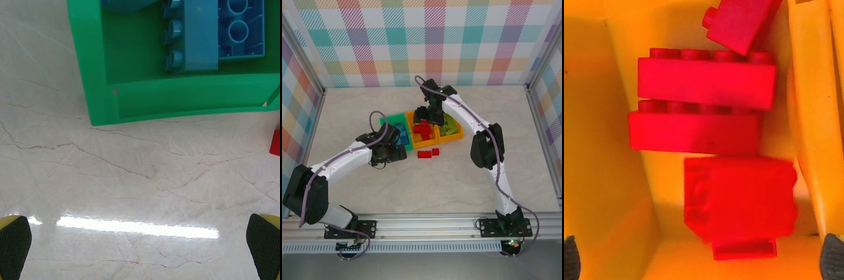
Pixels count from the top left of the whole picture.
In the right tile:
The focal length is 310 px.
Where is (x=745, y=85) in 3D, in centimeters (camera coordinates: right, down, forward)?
(1.8, -2.4, 13.5)

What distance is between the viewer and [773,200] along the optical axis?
135 mm

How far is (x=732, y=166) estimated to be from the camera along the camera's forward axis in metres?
0.135

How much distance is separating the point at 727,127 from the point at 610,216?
0.247ft

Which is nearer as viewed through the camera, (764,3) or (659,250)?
(764,3)

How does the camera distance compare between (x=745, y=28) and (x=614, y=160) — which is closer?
(x=745, y=28)

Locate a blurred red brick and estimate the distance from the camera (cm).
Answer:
[739,210], 13.7 cm

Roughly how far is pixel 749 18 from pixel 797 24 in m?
0.050

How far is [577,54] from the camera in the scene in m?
0.146

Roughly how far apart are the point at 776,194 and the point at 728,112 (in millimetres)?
42

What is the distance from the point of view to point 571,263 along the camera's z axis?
3.43 inches

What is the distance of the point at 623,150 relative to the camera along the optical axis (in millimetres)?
174

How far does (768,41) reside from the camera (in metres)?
0.152

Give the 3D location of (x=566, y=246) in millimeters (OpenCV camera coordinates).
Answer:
(-38, 29, 83)

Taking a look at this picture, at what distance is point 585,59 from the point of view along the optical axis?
0.493 feet

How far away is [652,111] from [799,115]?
0.077 m

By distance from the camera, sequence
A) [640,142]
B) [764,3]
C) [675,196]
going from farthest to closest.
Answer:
[675,196], [640,142], [764,3]

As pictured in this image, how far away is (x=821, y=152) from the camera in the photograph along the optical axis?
0.285 ft
